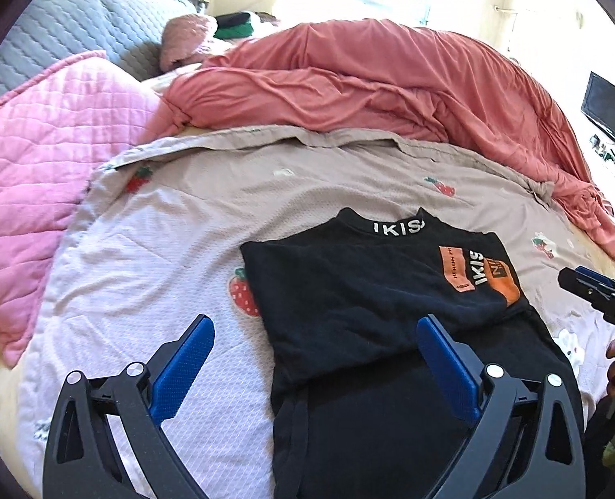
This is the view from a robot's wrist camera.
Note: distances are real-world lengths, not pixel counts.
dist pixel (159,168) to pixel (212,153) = 3.9in.
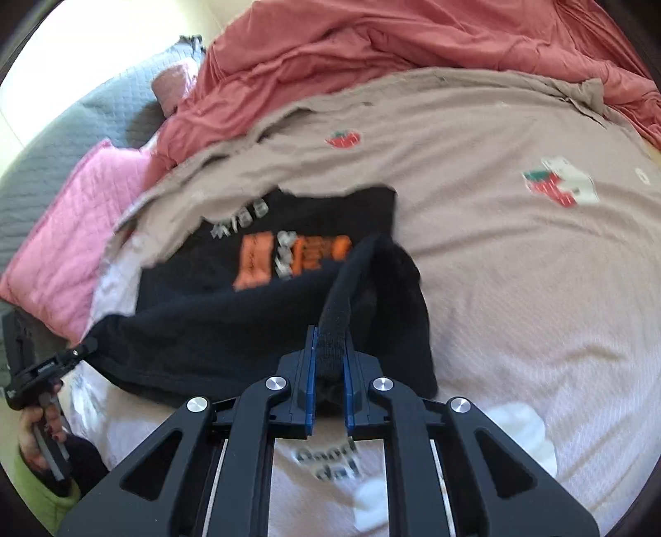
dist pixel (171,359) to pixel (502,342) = 11.3in.
